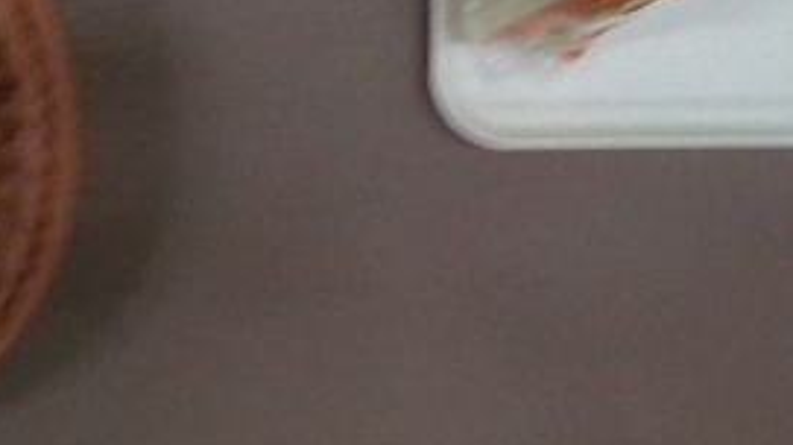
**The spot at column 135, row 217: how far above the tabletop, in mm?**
0 millimetres

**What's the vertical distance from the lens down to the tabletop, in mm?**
483 millimetres

